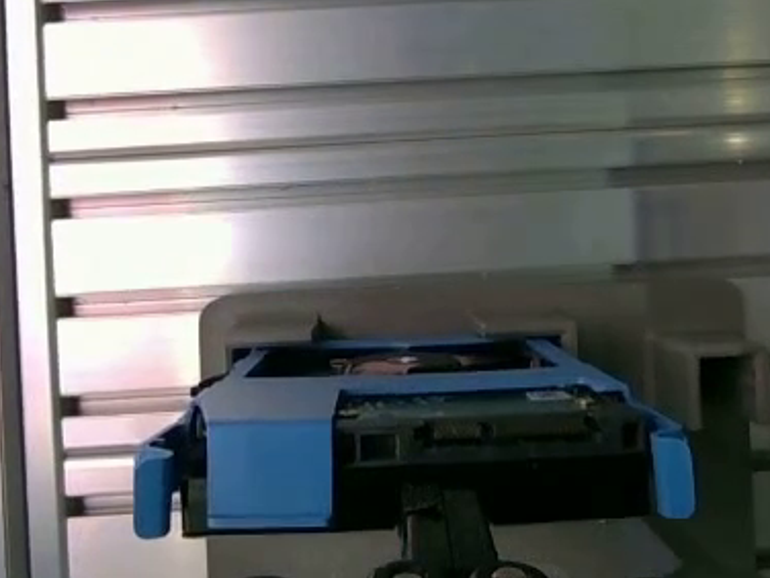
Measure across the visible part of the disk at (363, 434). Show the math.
True span ≈ 11.6 cm
Edge pixels: (141, 443), (679, 423)
Apparent span = √((679 − 141)² + (443 − 423)²) = 538 px
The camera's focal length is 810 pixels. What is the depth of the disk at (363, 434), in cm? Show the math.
Depth = focal length × true span ÷ apparent span = 810 × 11.6 ÷ 538 = 17.5 cm
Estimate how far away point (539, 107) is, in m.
0.33
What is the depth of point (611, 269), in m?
0.33
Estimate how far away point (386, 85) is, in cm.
33.0
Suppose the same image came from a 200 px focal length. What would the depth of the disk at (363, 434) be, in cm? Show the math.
Depth = focal length × true span ÷ apparent span = 200 × 11.6 ÷ 538 = 4.3 cm
